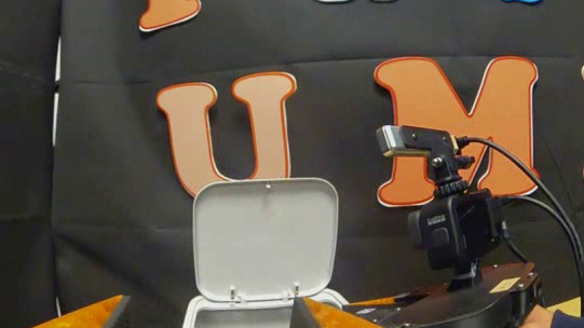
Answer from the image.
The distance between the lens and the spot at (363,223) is 73.1 cm.
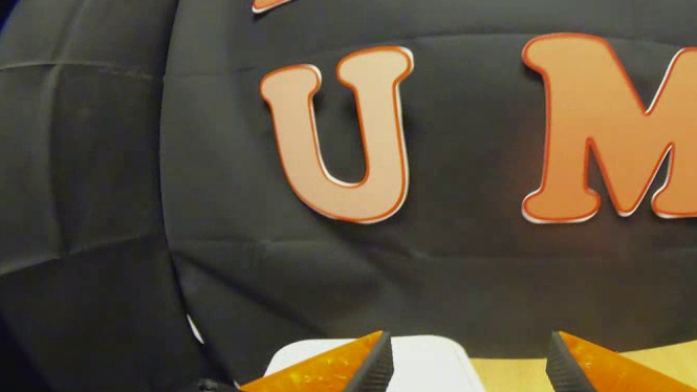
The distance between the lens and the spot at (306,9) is 54.7 cm.
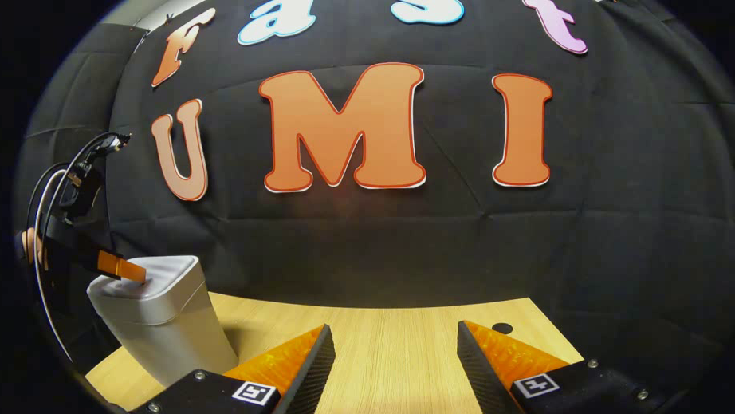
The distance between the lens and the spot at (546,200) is 49.0 cm.
